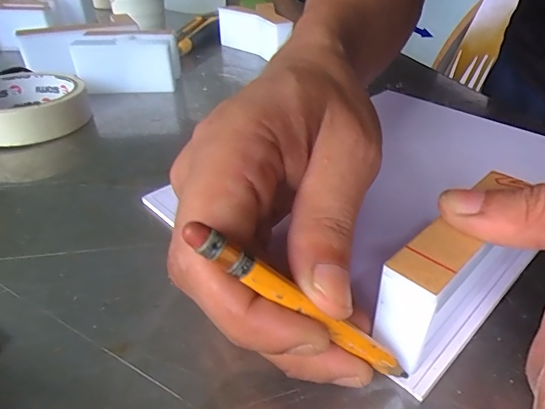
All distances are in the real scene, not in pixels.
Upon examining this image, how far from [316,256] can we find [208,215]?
3.3cm

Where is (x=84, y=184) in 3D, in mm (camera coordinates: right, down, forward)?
(-111, -12, 241)

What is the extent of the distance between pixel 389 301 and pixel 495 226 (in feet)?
0.14

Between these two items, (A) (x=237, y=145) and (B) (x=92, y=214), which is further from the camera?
(B) (x=92, y=214)

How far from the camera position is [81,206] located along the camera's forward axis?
0.740 ft

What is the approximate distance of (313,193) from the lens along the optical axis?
0.13 meters

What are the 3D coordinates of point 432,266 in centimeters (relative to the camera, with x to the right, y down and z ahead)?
(4.9, 1.9, 12.3)

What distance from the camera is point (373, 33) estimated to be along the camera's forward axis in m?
0.24

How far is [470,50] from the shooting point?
1097 millimetres

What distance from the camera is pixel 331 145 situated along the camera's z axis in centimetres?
13.3

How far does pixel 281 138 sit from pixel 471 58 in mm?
1183

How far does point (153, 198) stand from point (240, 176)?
0.407 ft

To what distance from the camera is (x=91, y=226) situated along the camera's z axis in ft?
0.70

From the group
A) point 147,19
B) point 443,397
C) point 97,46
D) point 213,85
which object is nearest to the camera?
point 443,397

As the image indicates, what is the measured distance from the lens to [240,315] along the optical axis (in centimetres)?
10.3

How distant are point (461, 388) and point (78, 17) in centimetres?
65.1

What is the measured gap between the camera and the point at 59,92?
0.34m

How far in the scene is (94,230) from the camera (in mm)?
211

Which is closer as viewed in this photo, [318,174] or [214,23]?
[318,174]

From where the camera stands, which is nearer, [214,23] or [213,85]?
[213,85]

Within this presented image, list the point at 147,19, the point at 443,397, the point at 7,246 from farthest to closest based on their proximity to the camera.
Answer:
1. the point at 147,19
2. the point at 7,246
3. the point at 443,397

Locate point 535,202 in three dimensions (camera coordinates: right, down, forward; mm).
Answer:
(81, -1, 123)

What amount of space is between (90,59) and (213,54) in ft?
0.62
